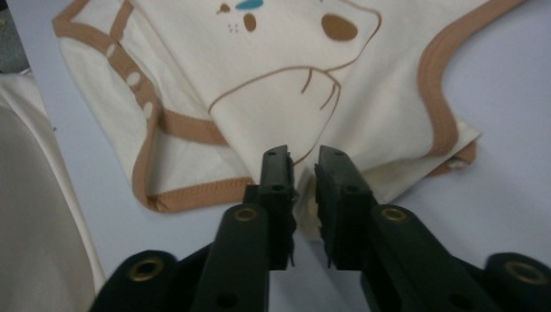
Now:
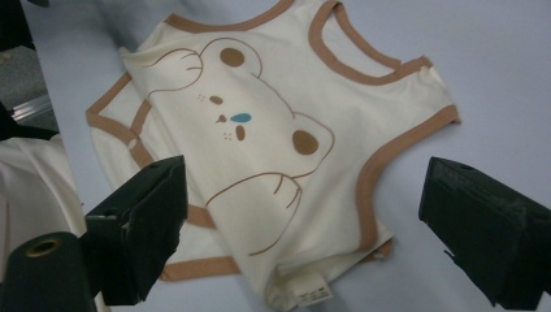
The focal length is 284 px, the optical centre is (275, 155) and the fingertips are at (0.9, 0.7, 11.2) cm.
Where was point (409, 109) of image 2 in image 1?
out of view
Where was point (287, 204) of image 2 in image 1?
[322, 104]
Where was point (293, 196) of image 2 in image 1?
[328, 94]
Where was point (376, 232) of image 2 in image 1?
[455, 128]
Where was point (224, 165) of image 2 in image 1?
[230, 61]
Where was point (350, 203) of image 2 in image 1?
[411, 95]
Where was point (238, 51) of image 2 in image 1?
out of view
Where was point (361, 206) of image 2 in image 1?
[429, 97]
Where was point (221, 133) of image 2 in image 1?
[224, 25]
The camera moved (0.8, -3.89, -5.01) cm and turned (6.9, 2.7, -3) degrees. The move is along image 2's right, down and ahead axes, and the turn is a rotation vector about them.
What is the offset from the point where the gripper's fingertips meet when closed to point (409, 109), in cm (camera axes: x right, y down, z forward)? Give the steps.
Match in image 1: out of view, so can't triangulate
Estimated depth ≈ 22.5 cm
Right of the camera = (x - centre x) · depth / focal length = (409 - 275) · 22.5 / 284 = 10.6 cm
Down from the camera = (y - centre y) · depth / focal length = (109 - 155) · 22.5 / 284 = -3.6 cm
Offset = (right, down, depth) - fingertips = (10.6, -3.6, 22.5) - (0.9, 0.7, 11.2) = (9.7, -4.3, 11.3) cm
Is that point where the fingertips would close? no
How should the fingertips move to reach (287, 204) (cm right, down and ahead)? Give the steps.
Match in image 1: (322, 104)
Lens distortion: small
With the camera's turn undone = (322, 104) rotated by (-6.9, -2.7, 3) degrees = (309, 141)
Disparity in y = 141 - 204 = -63 px
Pixels from centre = 141 - 155 = -14 px
Depth = (focal length · move down - pixels from centre · move ahead) / disparity = (284 · (-3.89) - (-14) · (-5.01)) / (-63) = (-1104.76 - 70.14) / (-63) = -1174.9 / (-63) = 18.6 cm
Right of the camera = (x - centre x) · depth / focal length = (287 - 275) · 18.6 / 284 = 0.8 cm
Down from the camera = (y - centre y) · depth / focal length = (204 - 155) · 18.6 / 284 = 3.2 cm
Offset = (right, down, depth) - fingertips = (0.8, 3.2, 18.6) - (0.9, 0.7, 11.2) = (-0.1, 2.5, 7.4) cm
Is that point where the fingertips would close? no
